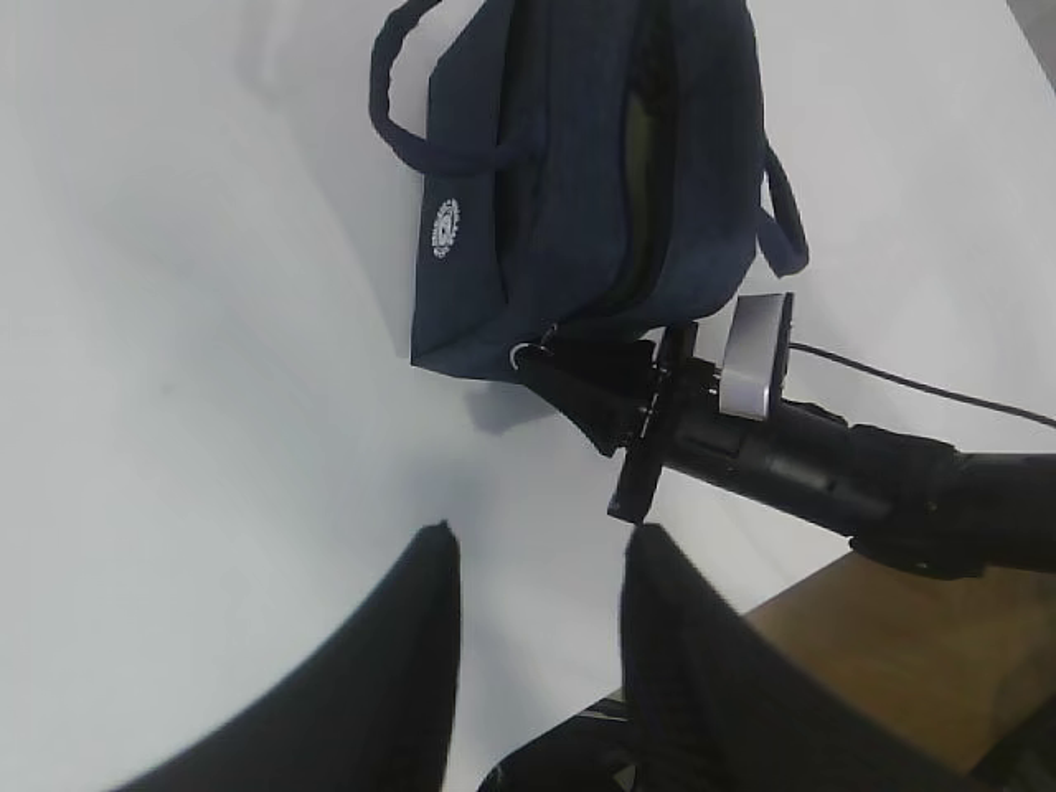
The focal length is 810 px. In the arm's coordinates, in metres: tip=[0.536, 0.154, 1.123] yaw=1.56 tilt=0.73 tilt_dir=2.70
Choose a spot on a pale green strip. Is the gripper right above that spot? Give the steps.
Pale green strip: pixel (636, 183)
Going straight down, the gripper lands at: (297, 595)
Error right in the image ≈ 0.086 m
Error up in the image ≈ 0.149 m
Image right, in the arm's axes = (cos(yaw), sin(yaw)) = (cos(1.56), sin(1.56)) = (0.011, 1.000)
Image up, in the arm's axes = (-sin(yaw), cos(yaw)) = (-1.000, 0.011)
Move = error right × image right + error up × image up = 0.086 × (0.011, 1.000) + 0.149 × (-1.000, 0.011) = (-0.148, 0.088) m
Target = tip + move = (0.536, 0.154) + (-0.148, 0.088) = (0.388, 0.242) m
Length of the move = √((-0.148)² + 0.088²) = 0.172 m
Lined up (within 0.02 m)? 0.172 ≥ 0.02, so no
